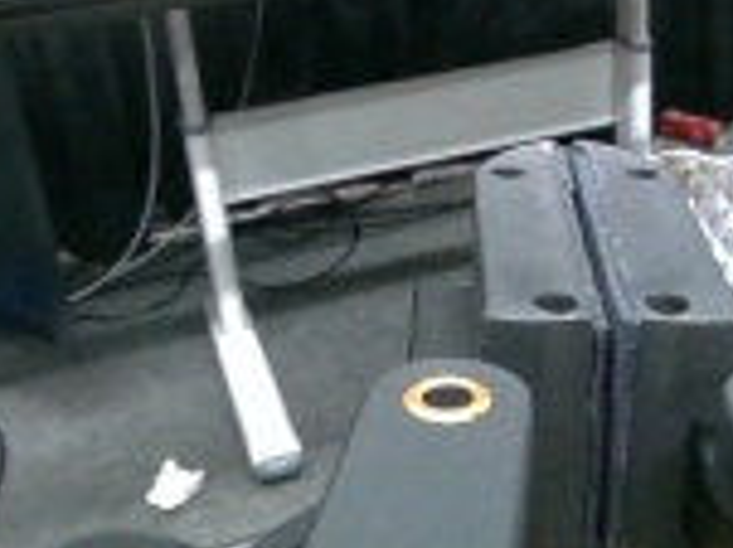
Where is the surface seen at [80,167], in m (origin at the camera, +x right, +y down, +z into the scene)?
(-0.500, -0.191, 1.899)

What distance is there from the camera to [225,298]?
5.506ft

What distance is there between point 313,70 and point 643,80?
611mm

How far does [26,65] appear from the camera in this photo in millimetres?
1820

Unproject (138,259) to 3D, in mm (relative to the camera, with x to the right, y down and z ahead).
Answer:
(-410, -30, 1973)

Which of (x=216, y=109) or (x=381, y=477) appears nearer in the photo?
(x=381, y=477)

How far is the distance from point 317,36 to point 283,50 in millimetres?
71

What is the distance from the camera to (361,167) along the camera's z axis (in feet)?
5.595

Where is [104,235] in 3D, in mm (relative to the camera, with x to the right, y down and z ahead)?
(-470, -74, 1963)

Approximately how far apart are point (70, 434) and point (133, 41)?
0.671 metres

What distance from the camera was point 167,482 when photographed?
1491mm

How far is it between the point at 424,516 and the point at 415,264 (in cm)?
186.9

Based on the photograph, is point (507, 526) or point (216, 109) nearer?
point (507, 526)

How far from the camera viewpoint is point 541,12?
6.838ft

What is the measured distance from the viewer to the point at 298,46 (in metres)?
1.915

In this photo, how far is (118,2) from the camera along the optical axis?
93.5cm

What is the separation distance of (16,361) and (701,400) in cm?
181.8

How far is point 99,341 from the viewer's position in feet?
5.990

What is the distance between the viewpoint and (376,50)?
78.33 inches

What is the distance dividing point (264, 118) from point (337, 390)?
16.83 inches
